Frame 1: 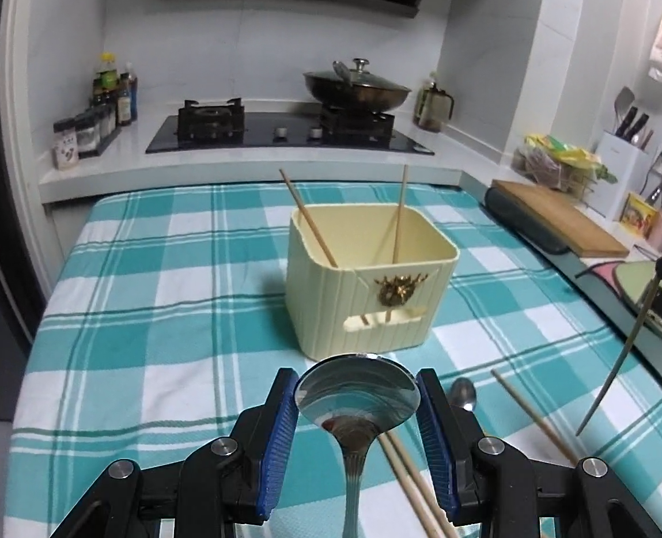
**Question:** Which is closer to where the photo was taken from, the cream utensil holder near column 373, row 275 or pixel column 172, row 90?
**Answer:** the cream utensil holder near column 373, row 275

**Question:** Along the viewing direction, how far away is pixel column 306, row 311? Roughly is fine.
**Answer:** 35cm

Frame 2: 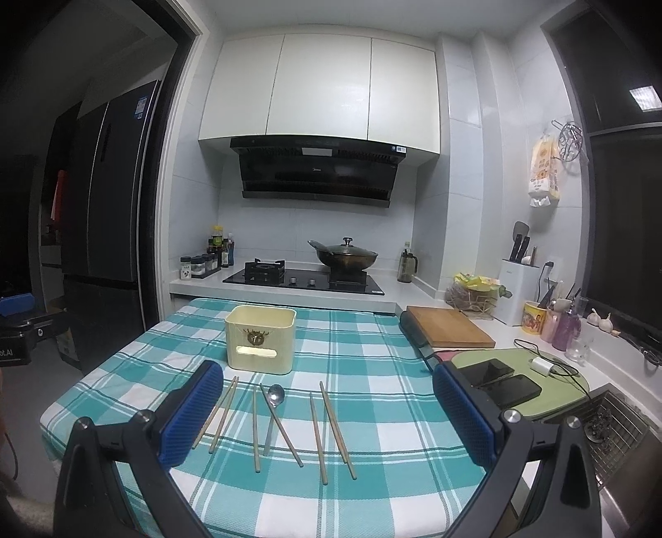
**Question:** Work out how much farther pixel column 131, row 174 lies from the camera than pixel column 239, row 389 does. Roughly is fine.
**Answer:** 35cm

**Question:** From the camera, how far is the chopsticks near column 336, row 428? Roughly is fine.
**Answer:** 41cm

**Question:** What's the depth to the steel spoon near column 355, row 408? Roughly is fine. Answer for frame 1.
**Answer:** 10cm

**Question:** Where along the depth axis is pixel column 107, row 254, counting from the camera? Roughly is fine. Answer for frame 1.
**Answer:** 48cm

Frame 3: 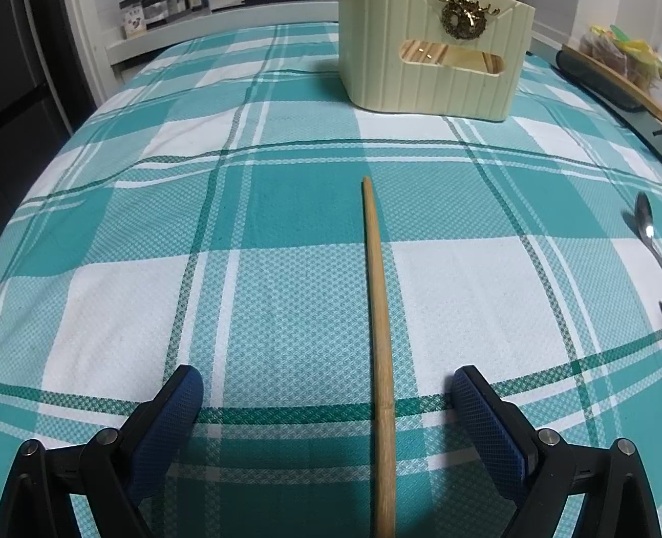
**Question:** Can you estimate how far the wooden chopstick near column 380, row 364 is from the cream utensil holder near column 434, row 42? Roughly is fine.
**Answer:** 23cm

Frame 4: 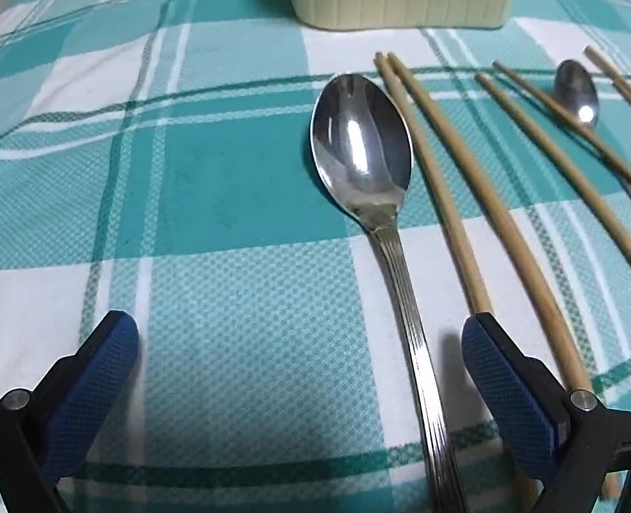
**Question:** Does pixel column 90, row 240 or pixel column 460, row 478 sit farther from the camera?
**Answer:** pixel column 90, row 240

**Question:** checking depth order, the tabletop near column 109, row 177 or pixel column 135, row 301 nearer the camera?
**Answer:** pixel column 135, row 301

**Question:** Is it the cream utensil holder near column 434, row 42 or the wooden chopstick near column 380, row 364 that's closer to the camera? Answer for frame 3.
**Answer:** the wooden chopstick

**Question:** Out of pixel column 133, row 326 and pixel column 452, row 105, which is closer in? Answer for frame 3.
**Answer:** pixel column 133, row 326

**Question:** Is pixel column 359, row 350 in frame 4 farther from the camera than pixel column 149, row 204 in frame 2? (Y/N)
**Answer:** N

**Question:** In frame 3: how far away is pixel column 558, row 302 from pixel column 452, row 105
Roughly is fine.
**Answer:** 19cm

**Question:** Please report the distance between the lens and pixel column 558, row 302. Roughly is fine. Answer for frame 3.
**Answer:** 13cm

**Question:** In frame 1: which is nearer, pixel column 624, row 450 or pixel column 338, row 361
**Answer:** pixel column 338, row 361

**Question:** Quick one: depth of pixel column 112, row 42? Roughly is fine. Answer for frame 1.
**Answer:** 85cm

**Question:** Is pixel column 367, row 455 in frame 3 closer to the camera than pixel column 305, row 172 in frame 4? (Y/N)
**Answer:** Y

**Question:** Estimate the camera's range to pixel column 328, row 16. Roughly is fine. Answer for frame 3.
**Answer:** 51cm

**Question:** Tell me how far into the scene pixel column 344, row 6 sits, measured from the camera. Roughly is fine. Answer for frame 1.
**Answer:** 102cm

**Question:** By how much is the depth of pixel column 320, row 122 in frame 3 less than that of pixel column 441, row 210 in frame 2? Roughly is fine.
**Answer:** 88cm

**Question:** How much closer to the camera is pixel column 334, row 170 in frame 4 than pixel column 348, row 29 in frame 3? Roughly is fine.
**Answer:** 7cm

